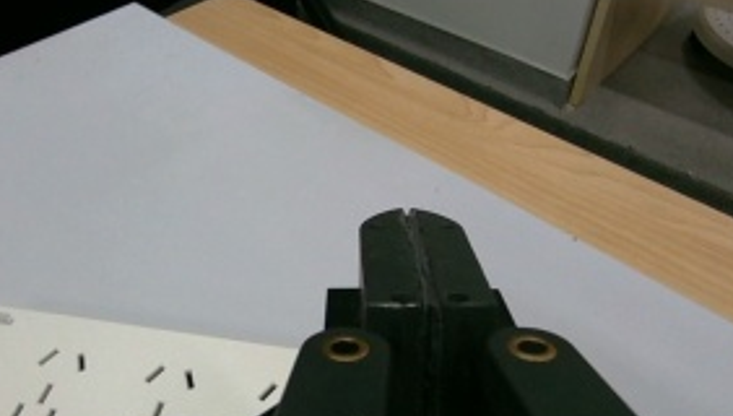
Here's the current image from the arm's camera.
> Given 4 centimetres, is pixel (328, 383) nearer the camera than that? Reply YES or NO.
NO
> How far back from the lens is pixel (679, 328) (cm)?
25.2 centimetres
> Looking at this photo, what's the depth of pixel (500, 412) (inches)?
2.6 inches
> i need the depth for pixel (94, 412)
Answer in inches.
7.8 inches
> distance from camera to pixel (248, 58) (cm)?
45.4 centimetres
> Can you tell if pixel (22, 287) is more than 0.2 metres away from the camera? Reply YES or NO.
YES
